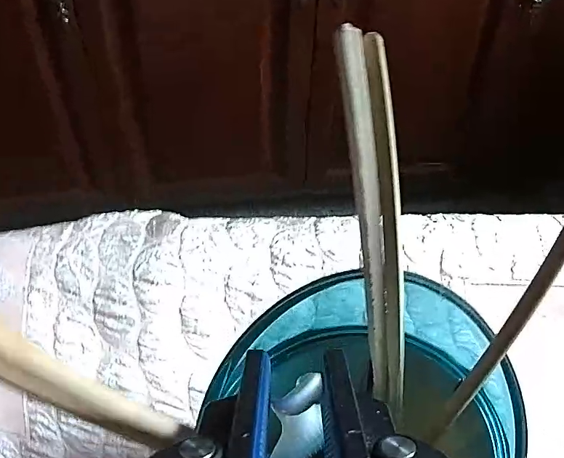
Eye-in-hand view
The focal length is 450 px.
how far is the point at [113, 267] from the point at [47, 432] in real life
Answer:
about 113 mm
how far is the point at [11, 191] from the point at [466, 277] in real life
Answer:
about 972 mm
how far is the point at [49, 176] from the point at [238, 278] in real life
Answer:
about 788 mm
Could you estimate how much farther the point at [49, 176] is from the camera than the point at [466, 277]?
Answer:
about 599 mm
